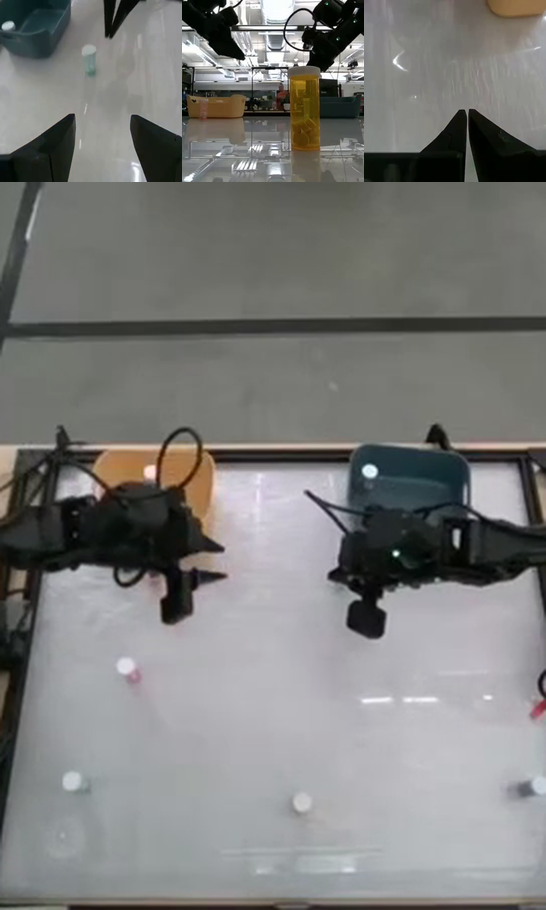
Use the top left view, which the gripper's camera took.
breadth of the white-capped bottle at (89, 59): 2.4 cm
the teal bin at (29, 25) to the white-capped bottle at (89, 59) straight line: 23.5 cm
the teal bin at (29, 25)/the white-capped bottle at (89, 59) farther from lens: the teal bin
